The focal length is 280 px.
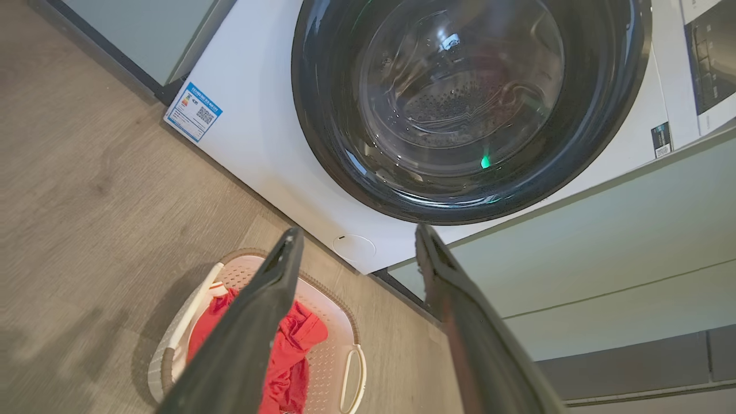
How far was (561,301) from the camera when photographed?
811mm

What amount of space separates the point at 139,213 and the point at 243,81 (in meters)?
0.285

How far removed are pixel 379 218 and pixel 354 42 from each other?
1.170 ft

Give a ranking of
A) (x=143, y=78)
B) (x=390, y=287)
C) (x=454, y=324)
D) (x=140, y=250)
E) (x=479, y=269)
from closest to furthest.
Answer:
(x=454, y=324) < (x=140, y=250) < (x=143, y=78) < (x=479, y=269) < (x=390, y=287)

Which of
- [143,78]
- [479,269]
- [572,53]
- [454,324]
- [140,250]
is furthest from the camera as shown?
[479,269]

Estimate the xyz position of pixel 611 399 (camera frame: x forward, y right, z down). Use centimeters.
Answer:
(93.7, 85.6, 71.1)

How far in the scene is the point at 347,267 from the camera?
809 millimetres

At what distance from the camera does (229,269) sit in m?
0.456

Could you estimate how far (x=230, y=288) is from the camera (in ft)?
1.600

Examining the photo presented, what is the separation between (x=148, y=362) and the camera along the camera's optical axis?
1.290 feet

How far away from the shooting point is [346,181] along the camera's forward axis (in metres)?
0.525

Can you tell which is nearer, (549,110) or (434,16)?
(434,16)

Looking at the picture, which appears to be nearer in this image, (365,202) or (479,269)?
(365,202)

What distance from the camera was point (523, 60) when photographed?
0.393 m

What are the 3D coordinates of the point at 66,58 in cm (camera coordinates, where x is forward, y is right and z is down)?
(48.1, -54.6, -25.2)

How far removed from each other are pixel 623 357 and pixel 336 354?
3.620ft

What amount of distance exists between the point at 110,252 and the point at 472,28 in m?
0.622

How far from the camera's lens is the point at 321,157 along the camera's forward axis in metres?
0.500

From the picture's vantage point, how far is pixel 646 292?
724 mm

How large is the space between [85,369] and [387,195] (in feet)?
1.644

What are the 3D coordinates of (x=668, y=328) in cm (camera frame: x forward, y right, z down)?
(83.1, 94.2, 41.3)

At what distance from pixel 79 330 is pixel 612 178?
2.821ft

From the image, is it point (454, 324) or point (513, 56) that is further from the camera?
point (513, 56)
